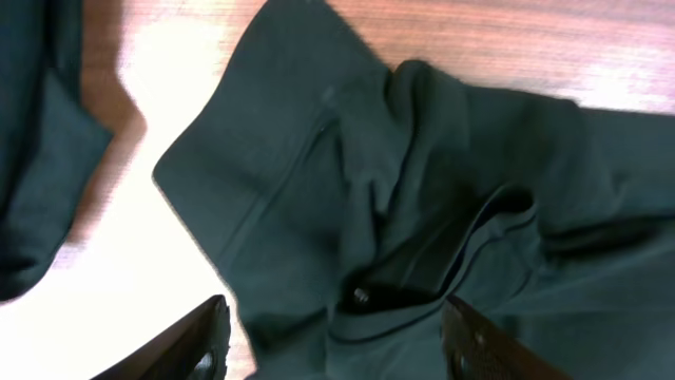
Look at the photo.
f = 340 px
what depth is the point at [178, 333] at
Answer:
2.8 in
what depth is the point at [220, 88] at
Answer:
7.1 in
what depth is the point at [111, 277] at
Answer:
8.1 in
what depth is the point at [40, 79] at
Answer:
5.7 in
